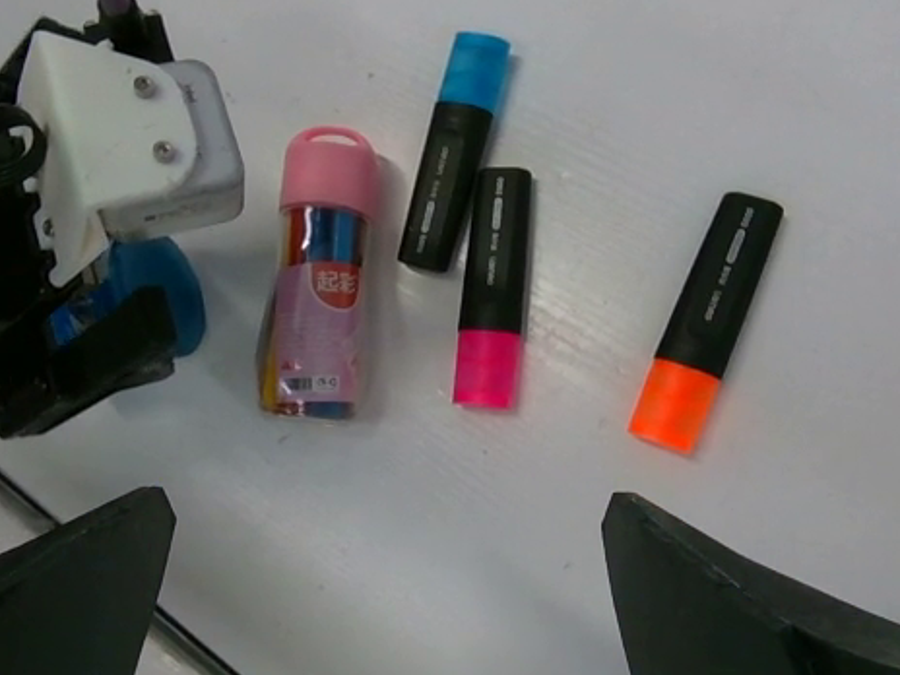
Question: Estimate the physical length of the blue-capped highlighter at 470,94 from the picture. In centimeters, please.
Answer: 10.6 cm

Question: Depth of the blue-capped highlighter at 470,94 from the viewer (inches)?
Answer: 13.1 in

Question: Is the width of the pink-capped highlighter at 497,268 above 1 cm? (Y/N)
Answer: Y

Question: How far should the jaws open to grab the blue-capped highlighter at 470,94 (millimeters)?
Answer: 26 mm

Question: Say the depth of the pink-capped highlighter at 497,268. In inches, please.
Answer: 12.8 in

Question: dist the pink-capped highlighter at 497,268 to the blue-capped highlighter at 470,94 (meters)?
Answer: 0.079 m

